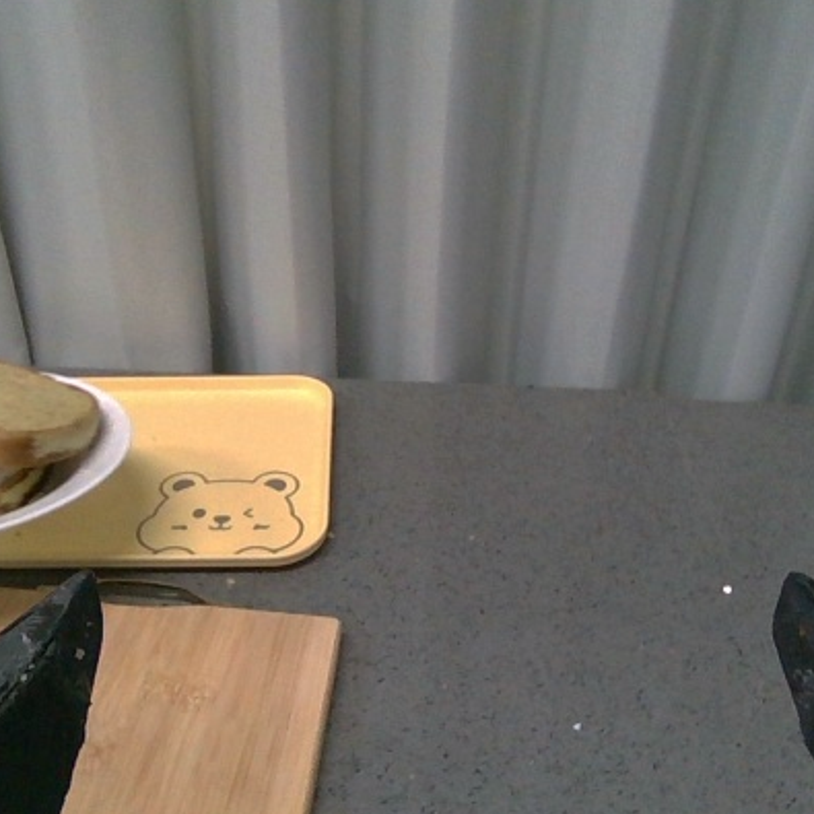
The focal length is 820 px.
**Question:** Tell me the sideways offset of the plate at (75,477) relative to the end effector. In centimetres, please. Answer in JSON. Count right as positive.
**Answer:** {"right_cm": -16.0}

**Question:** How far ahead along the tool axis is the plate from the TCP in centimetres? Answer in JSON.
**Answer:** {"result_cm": 29.0}

